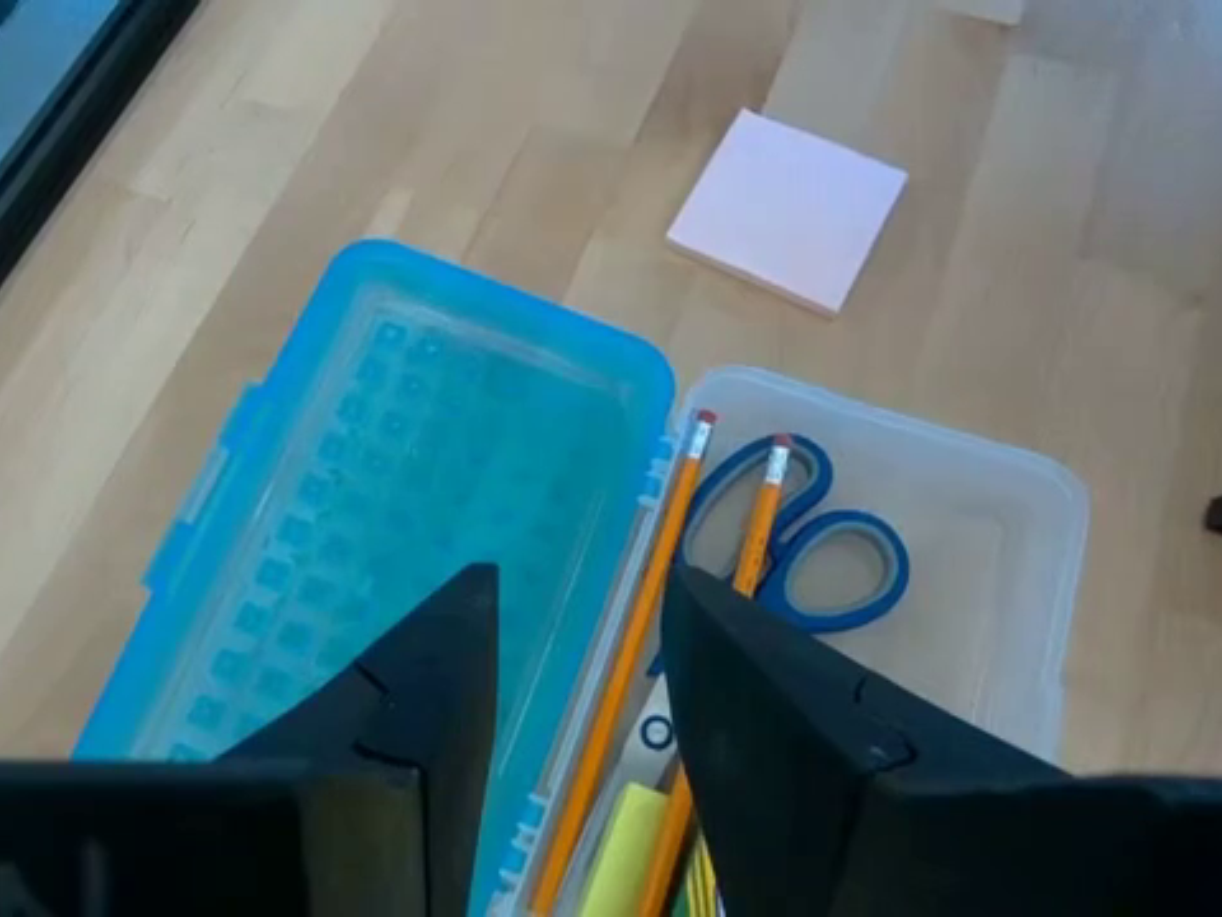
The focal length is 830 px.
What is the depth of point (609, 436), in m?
0.315
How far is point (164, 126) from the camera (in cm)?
39.5
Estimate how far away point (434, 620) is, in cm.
8.7
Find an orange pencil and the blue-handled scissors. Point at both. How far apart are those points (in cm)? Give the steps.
Orange pencil: pixel (584, 780), depth ≈ 26.8 cm
Blue-handled scissors: pixel (798, 538), depth ≈ 29.0 cm
Difference across the image ≈ 10.9 cm
Depth difference = 29.0 − 26.8 = 2.2 cm
Straight-line distance = √(difference across the image² + depth difference²) = √(10.9² + 2.2²) = 11.1 cm
